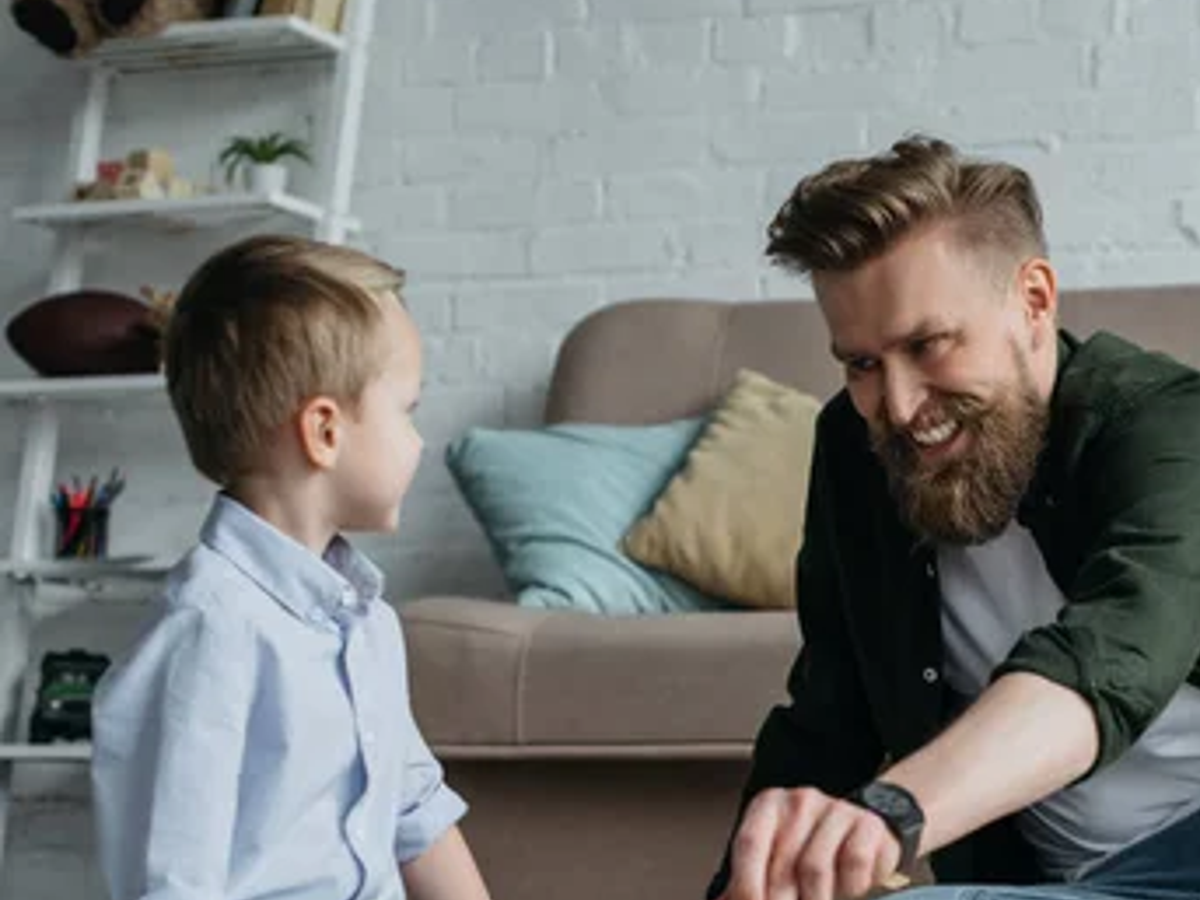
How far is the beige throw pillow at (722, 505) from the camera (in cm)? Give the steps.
Opposite edges: (789, 385), (699, 593)
Real size ≈ 27.9 cm
Size in the image = √((789 - 699)² + (593 - 385)²) = 227 px
Focal length ≈ 4790 px
Depth = focal length × real size / size in the image = 4790 × 27.9 / 227 = 588.7 cm
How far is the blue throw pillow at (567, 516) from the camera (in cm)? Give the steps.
Opposite edges: (445, 453), (688, 453)
Real size ≈ 30.7 cm
Size in the image = 688 - 445 = 243 px
Depth = focal length × real size / size in the image = 4790 × 30.7 / 243 = 605.2 cm
